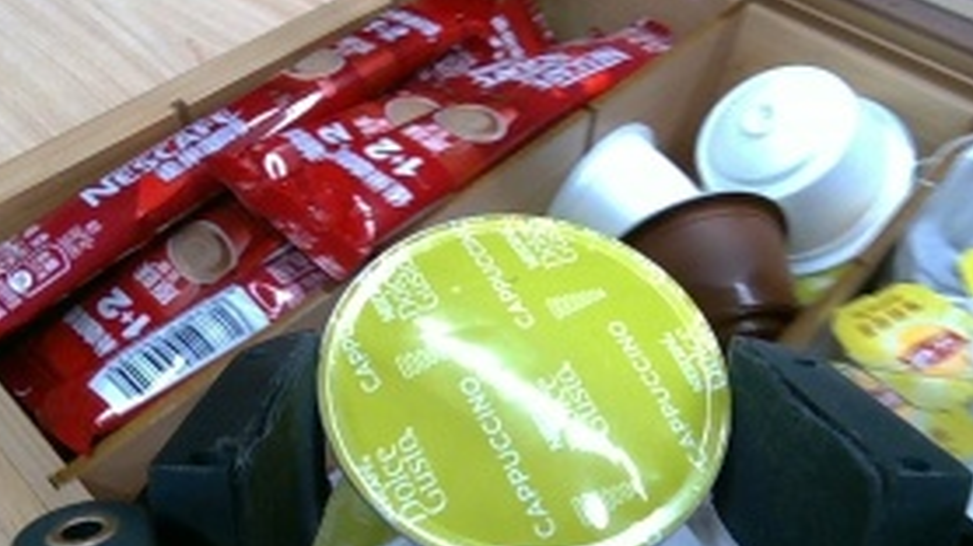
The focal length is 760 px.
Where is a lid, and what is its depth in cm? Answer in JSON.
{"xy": [526, 393], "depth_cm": 8.4}
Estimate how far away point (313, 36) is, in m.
0.194
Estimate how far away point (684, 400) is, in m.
0.086
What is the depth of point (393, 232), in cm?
15.3
